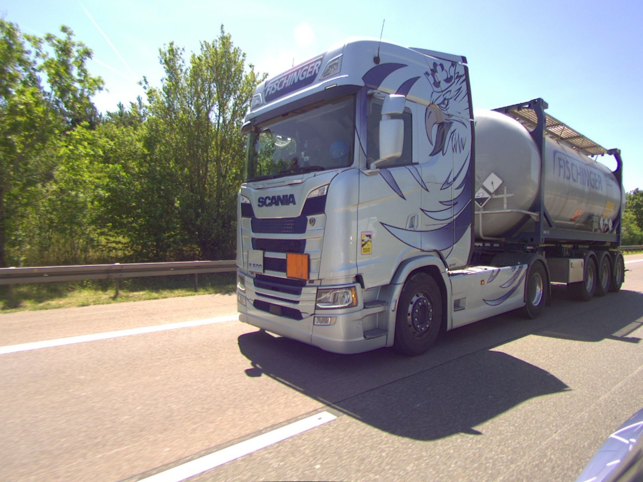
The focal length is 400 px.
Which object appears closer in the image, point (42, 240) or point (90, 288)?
point (90, 288)

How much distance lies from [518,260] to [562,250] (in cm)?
264

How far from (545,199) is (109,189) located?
38.4 ft

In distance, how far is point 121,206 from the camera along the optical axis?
1250cm

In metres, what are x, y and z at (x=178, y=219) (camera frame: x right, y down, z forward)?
(-4.74, -0.69, 13.01)

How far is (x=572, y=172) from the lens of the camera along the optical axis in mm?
8549

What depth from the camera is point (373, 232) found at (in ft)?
14.9

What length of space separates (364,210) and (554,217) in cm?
544

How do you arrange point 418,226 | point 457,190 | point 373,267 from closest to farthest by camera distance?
point 373,267 → point 418,226 → point 457,190

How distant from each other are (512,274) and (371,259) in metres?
3.34

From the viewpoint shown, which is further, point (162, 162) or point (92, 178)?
point (162, 162)

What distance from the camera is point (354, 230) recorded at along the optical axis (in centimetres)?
459

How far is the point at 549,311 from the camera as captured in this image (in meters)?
7.99

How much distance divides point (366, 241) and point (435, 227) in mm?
1228

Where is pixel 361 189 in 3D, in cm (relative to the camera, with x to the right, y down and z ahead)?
(45, -57, 454)

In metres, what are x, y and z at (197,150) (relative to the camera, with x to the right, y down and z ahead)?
(-4.30, -3.04, 13.64)

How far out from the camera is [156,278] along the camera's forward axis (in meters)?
12.4

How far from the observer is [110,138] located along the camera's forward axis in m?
13.2

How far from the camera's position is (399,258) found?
477cm

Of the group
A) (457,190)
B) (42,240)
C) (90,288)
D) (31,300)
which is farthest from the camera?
(42,240)

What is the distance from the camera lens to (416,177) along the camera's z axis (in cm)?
491

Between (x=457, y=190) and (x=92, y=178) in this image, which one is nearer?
(x=457, y=190)

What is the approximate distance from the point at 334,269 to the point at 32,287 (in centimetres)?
934
